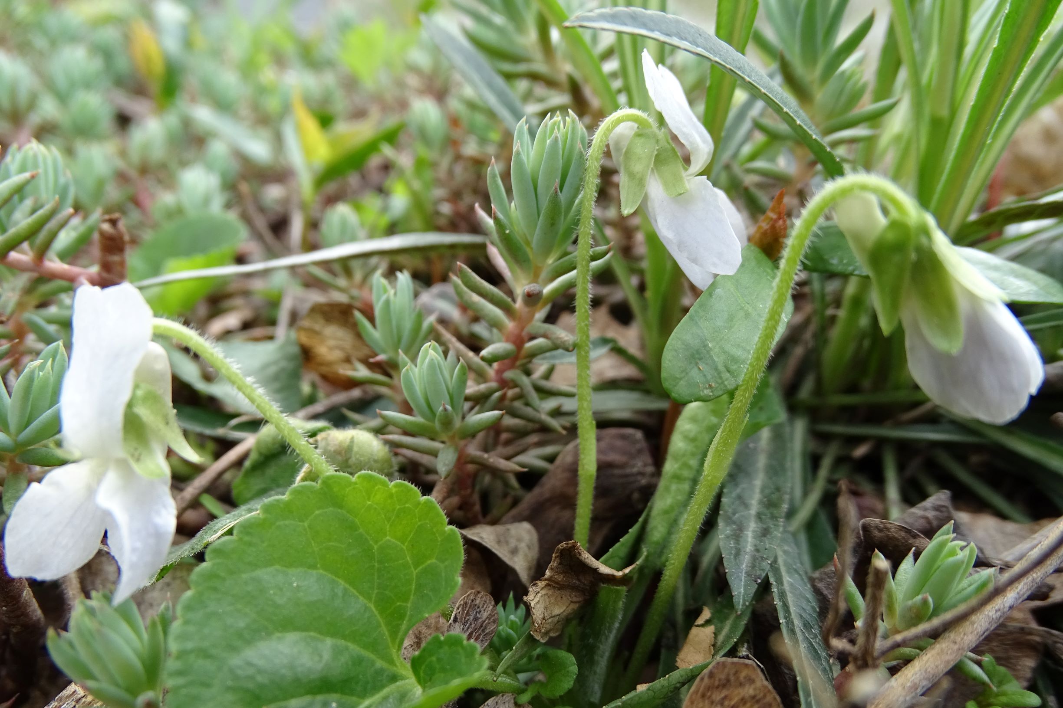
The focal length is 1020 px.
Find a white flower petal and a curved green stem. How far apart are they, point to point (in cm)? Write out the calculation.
White flower petal: pixel (102, 366), depth: about 6.1 cm
Curved green stem: pixel (744, 395), depth: about 6.9 cm
Gap in the image plane: about 4.0 cm
Depth gap = 6.9 - 6.1 = 0.8 cm
Total distance = sqrt(gap in the image plane^2 + depth gap^2) = sqrt(4.0^2 + 0.8^2) = 4.1 cm
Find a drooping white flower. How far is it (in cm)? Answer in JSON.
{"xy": [106, 449], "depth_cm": 6.2}
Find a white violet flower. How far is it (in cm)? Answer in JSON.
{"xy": [696, 208], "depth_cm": 7.3}
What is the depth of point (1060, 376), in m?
0.090
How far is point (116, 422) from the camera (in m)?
0.061
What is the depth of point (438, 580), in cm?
6.9
